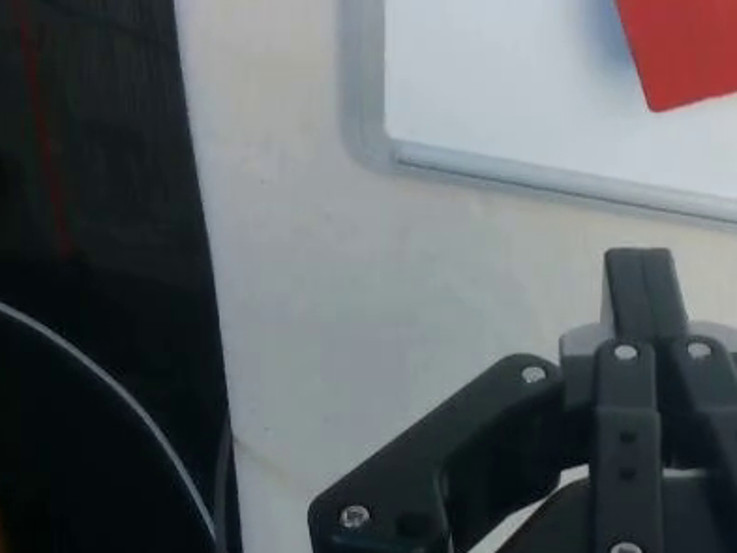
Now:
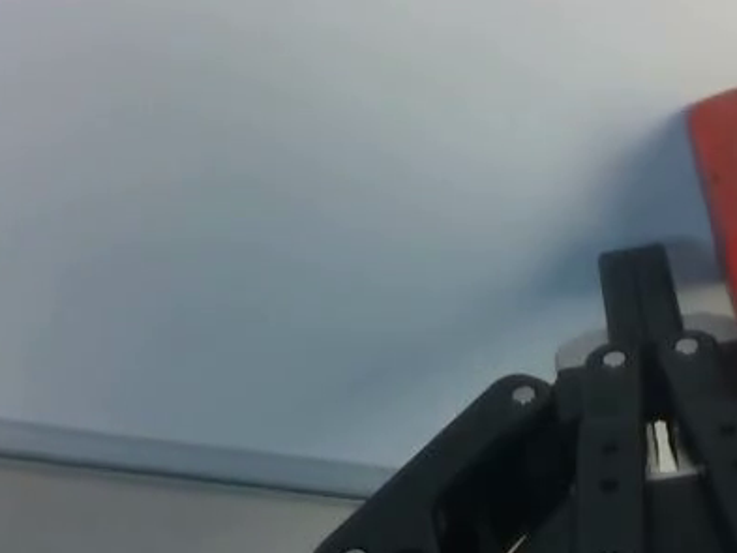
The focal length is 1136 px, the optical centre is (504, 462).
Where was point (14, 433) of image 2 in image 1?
[469, 162]
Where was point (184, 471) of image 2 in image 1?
[564, 191]
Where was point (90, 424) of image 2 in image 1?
[513, 156]
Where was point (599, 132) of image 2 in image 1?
out of view
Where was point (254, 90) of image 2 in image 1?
out of view
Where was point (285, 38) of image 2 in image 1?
out of view
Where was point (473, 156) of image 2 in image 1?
out of view
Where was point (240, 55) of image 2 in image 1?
out of view
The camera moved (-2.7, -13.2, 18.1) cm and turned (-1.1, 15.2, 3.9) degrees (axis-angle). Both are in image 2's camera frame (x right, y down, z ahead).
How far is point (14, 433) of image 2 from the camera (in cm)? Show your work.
In image 1: (469, 162)
Lens distortion: small
Without the rotation = (469, 162) rotated by (1.1, -15.2, -3.9) degrees = (134, 137)
Disparity in y = 137 - 433 = -296 px
Pixels from centre = 137 - 462 = -325 px
Depth = (focal length × move down - pixels from centre × move ahead) / disparity = (1136 × (-13.2) - (-325) × 18.1) / (-296) = (-14995.2 - (-5882.5)) / (-296) = -9112.7 / (-296) = 30.8 cm
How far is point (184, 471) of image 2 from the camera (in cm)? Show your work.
In image 1: (564, 191)
Lens distortion: small
Without the rotation = (564, 191) rotated by (1.1, -15.2, -3.9) degrees = (238, 168)
Disparity in y = 168 - 471 = -303 px
Pixels from centre = 168 - 462 = -294 px
Depth = (focal length × move down - pixels from centre × move ahead) / disparity = (1136 × (-13.2) - (-294) × 18.1) / (-303) = (-14995.2 - (-5321.4)) / (-303) = -9673.8 / (-303) = 31.9 cm
